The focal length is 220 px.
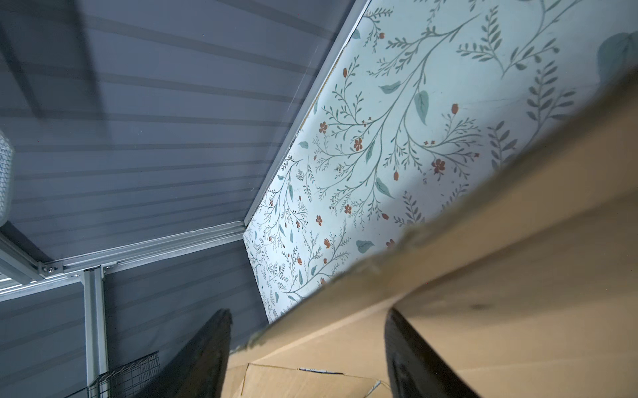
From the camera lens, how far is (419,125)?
0.235m

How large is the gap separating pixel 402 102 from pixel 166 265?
687mm

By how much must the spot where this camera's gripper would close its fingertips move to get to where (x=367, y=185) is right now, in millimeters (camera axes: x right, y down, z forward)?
(81, -60, 205)

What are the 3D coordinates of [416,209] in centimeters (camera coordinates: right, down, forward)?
(12.1, 1.6, 24.9)

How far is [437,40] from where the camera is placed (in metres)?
0.212

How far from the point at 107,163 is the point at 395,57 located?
1.427ft

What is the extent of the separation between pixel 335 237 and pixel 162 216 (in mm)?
429

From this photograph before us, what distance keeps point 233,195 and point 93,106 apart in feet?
1.137

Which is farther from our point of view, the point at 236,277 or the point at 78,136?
the point at 236,277

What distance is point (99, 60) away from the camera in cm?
24.1

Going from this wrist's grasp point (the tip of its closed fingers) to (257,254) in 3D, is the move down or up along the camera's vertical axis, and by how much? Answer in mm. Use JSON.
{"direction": "down", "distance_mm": 115}

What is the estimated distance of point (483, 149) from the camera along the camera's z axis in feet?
0.635

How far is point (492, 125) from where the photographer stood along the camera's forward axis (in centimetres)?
18.7

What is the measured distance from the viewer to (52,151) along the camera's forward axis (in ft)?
0.982

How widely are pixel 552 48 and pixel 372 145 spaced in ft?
0.530

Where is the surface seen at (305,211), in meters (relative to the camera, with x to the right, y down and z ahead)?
(-0.004, 0.031, 0.425)

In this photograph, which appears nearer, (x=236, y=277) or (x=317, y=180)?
(x=317, y=180)

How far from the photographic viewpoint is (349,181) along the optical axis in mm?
324

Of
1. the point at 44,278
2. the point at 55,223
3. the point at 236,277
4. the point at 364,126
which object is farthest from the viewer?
the point at 236,277

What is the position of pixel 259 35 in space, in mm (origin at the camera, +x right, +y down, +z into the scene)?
(-62, -192, 290)

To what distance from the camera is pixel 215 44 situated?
27.7cm

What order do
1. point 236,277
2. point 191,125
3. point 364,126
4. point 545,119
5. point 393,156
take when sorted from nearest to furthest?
point 545,119 < point 393,156 < point 364,126 < point 191,125 < point 236,277

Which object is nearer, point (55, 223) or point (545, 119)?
point (545, 119)

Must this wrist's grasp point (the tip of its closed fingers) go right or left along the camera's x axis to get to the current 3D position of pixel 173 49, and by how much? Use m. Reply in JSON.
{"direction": "left", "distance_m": 0.155}

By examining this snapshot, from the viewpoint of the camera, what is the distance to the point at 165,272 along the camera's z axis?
2.025ft

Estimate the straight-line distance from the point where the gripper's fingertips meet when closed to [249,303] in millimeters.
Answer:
658

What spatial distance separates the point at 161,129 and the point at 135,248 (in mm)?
404
